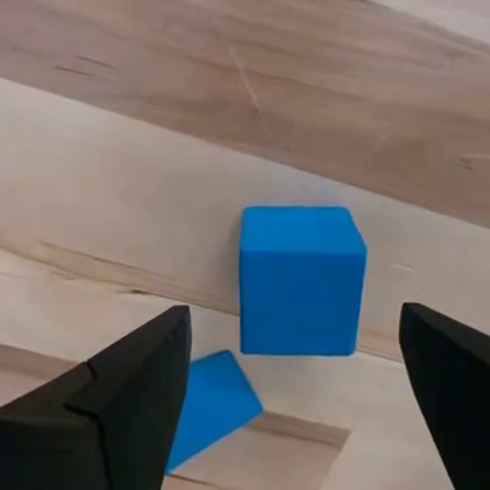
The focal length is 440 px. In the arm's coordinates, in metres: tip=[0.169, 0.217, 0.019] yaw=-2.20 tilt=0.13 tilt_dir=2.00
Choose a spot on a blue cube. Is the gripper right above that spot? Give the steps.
Blue cube: pixel (301, 278)
Going straight down, the gripper lands at: (301, 322)
Gap right in the image ≈ -0.001 m
Gap up in the image ≈ 0.013 m
Image right, in the arm's axes = (cos(yaw), sin(yaw)) = (cos(-2.20), sin(-2.20)) = (-0.589, -0.808)
Image up, in the arm's axes = (-sin(yaw), cos(yaw)) = (0.808, -0.589)
Move = gap right × image right + gap up × image up = -0.001 × (-0.589, -0.808) + 0.013 × (0.808, -0.589) = (0.011, -0.007) m
New position = tip + move = (0.169, 0.217) + (0.011, -0.007) = (0.180, 0.210) m
Length of the move = √(0.011² + (-0.007)²) = 0.013 m
Lined up (within 0.02 m)? 0.013 < 0.02, so yes
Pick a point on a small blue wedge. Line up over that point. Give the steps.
Small blue wedge: pixel (211, 399)
Going straight down, the gripper lands at: (301, 322)
Gap right in the image ≈ -0.028 m
Gap up in the image ≈ -0.049 m
Image right, in the arm's axes = (cos(yaw), sin(yaw)) = (cos(-2.20), sin(-2.20)) = (-0.589, -0.808)
Image up, in the arm's axes = (-sin(yaw), cos(yaw)) = (0.808, -0.589)
Move = gap right × image right + gap up × image up = -0.028 × (-0.589, -0.808) + (-0.049) × (0.808, -0.589) = (-0.023, 0.051) m
New position = tip + move = (0.169, 0.217) + (-0.023, 0.051) = (0.146, 0.268) m
Length of the move = √((-0.023)² + 0.051²) = 0.056 m
Already lined up (within 0.02 m)? 0.056 ≥ 0.02, so no
